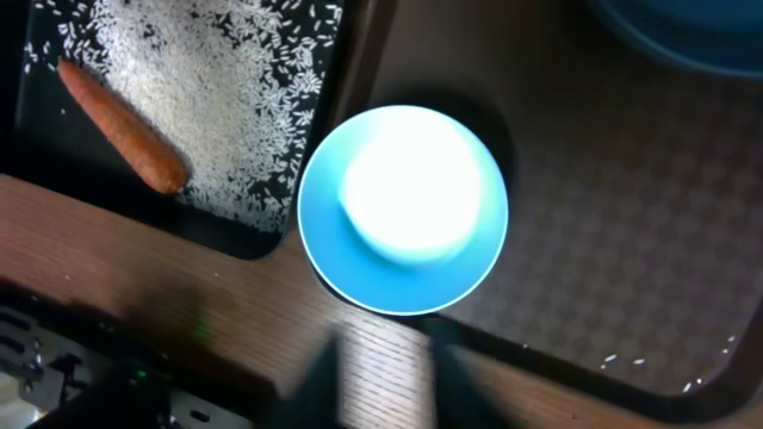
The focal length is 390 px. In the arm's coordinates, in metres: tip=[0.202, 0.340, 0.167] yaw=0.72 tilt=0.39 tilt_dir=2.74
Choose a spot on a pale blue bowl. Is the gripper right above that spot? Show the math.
Pale blue bowl: at (398, 290)
Going straight down, the gripper lands at: (422, 243)
Gap right in the picture ≈ -0.012 m
Gap up in the picture ≈ -0.026 m
Picture right, in the arm's axes = (cos(yaw), sin(yaw)) = (cos(0.72), sin(0.72)) = (0.752, 0.659)
Picture up, in the arm's axes = (-sin(yaw), cos(yaw)) = (-0.659, 0.752)
Move = gap right × picture right + gap up × picture up = -0.012 × (0.752, 0.659) + (-0.026) × (-0.659, 0.752) = (0.008, -0.027) m
Goal = tip + move = (0.202, 0.340) + (0.008, -0.027) = (0.210, 0.313) m
Length of the move = √(0.008² + (-0.027)²) = 0.028 m
Lined up (within 0.02 m)? 0.028 ≥ 0.02, so no
